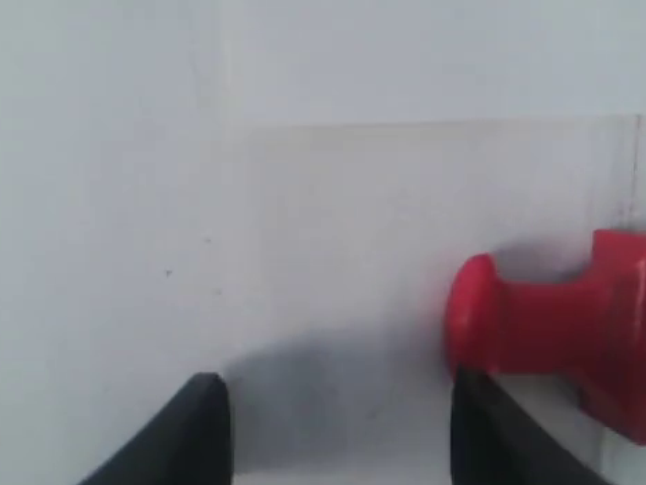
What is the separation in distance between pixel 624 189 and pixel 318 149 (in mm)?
73

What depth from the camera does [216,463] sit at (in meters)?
0.110

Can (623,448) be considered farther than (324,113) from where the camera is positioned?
Yes

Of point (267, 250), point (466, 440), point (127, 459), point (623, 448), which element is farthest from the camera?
point (623, 448)

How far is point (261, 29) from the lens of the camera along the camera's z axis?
0.127 m

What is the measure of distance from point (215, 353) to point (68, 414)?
2.7 cm

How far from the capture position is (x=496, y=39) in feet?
0.467

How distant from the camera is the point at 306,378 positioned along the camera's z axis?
13.5 centimetres

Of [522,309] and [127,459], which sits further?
[522,309]

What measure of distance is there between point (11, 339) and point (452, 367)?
8.3cm

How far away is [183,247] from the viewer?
4.94 inches

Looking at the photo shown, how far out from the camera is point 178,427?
9.4 cm

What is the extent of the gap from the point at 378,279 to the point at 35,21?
78 millimetres

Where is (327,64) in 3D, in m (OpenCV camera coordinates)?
(0.001, -0.034, 0.131)

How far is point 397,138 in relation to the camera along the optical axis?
13.7cm

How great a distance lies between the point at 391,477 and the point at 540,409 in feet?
0.124

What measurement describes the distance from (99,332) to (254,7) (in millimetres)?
66

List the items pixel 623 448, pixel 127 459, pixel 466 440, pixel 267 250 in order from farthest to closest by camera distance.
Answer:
pixel 623 448
pixel 267 250
pixel 466 440
pixel 127 459

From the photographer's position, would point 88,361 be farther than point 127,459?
Yes

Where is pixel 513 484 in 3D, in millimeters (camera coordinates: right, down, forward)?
(24, 30, 86)

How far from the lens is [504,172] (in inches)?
5.72

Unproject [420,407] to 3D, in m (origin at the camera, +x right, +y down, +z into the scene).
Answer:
(0.021, 0.035, 0.143)

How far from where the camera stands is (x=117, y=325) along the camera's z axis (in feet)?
0.403
